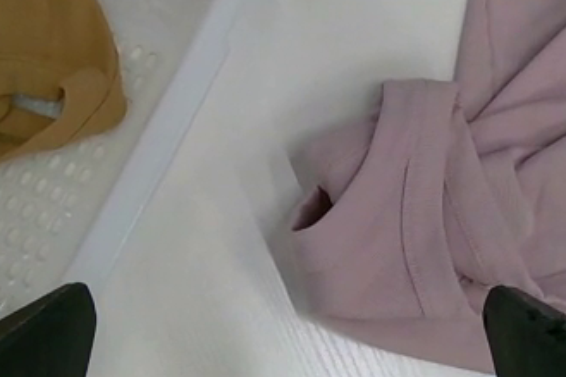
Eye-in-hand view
the white basket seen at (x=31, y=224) along-axis offset from the gripper tips:
15.3 cm.
the white basket side relative to gripper (left/right):
Left.
